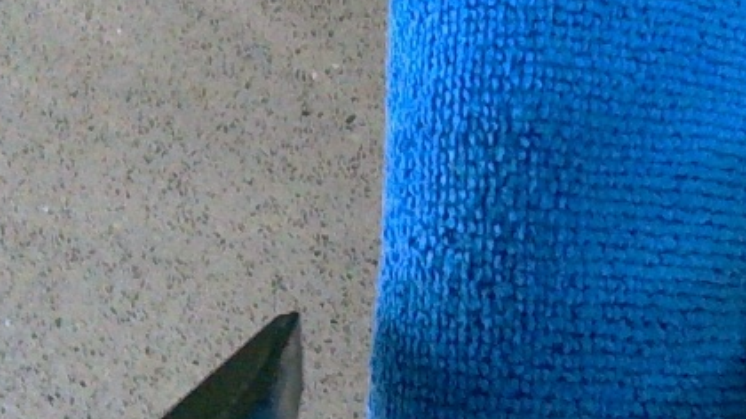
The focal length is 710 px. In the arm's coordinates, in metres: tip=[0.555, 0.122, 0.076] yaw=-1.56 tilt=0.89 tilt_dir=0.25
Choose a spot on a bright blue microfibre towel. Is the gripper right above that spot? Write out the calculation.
Bright blue microfibre towel: at (652, 185)
Going straight down, the gripper lands at: (518, 342)
Error right in the picture: about 0.020 m
Error up in the picture: about 0.020 m
Picture right, in the arm's axes = (cos(yaw), sin(yaw)) = (cos(-1.56), sin(-1.56)) = (0.011, -1.000)
Picture up, in the arm's axes = (-sin(yaw), cos(yaw)) = (1.000, 0.011)
Move = error right * picture right + error up * picture up = 0.020 * (0.011, -1.000) + 0.020 * (1.000, 0.011) = (0.020, -0.020) m
Goal = tip + move = (0.555, 0.122) + (0.020, -0.020) = (0.575, 0.102) m
Length of the move = sqrt(0.020^2 + (-0.020)^2) = 0.028 m
Lined up (within 0.02 m)? 0.028 >= 0.02, so no
